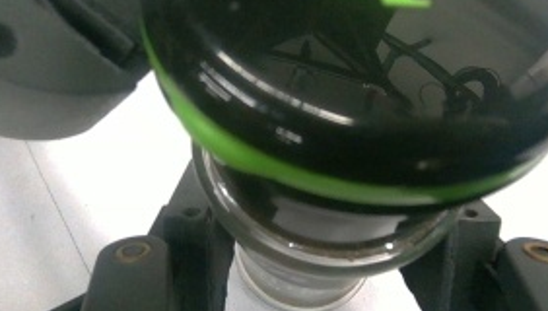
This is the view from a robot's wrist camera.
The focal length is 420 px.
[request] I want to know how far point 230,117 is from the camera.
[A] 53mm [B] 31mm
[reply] [B]
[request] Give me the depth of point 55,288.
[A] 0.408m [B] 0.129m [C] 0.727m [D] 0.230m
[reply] [B]
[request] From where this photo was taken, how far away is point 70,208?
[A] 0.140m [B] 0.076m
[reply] [A]
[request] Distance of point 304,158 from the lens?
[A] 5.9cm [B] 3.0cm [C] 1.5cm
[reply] [B]
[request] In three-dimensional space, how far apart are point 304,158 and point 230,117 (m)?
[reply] 0.006m.
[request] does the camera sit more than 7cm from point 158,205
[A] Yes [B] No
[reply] [A]
